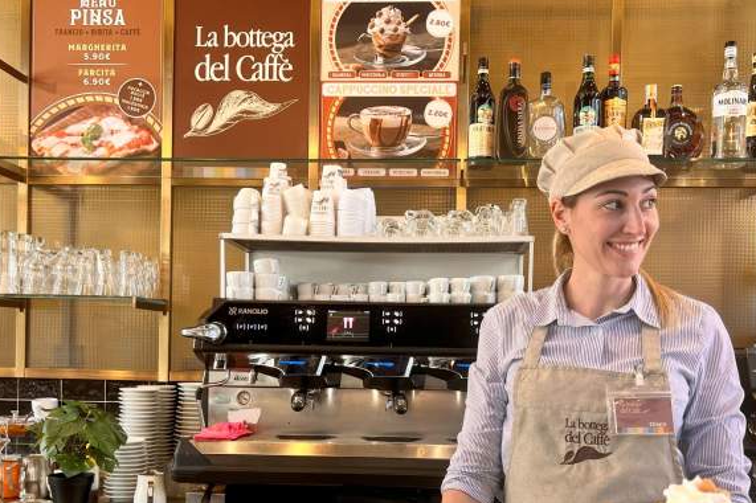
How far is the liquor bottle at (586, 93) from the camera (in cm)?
352.8
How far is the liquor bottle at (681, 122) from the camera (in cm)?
343.8
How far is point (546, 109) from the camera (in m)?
3.430
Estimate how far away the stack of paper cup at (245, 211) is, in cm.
336.9
